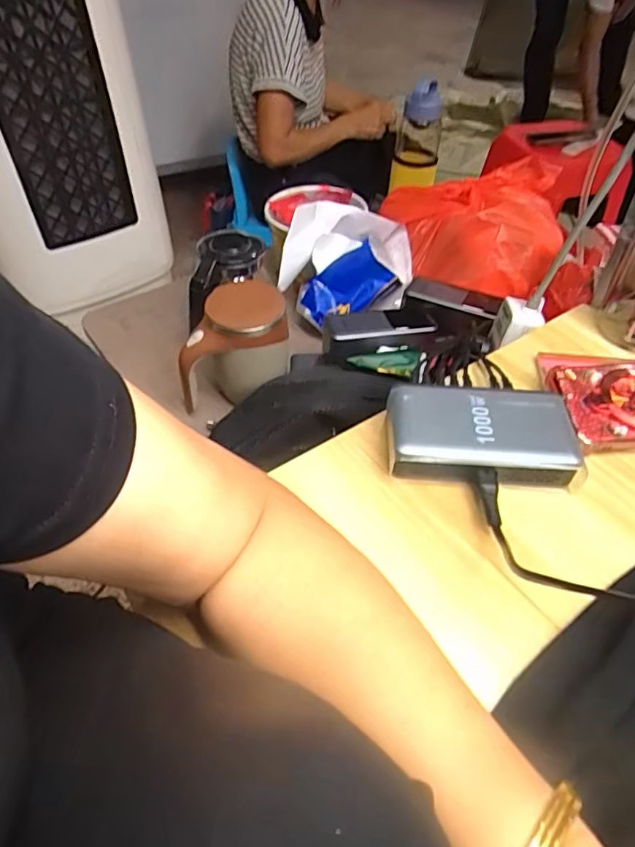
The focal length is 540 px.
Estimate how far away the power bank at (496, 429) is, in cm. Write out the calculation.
Edge pixels: (386, 432), (580, 442)
Physical span ≈ 14.2 cm
Span in the image = √((580 − 386)² + (442 − 432)²) = 194 px
Distance from the camera = focal length × physical span ÷ span in the image = 540 × 14.2 ÷ 194 = 39.5 cm
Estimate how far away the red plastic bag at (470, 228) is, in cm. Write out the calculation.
Edge pixels: (378, 213), (555, 213)
Physical span ≈ 23.4 cm
Span in the image = 555 − 378 = 177 px
Distance from the camera = focal length × physical span ÷ span in the image = 540 × 23.4 ÷ 177 = 71.4 cm
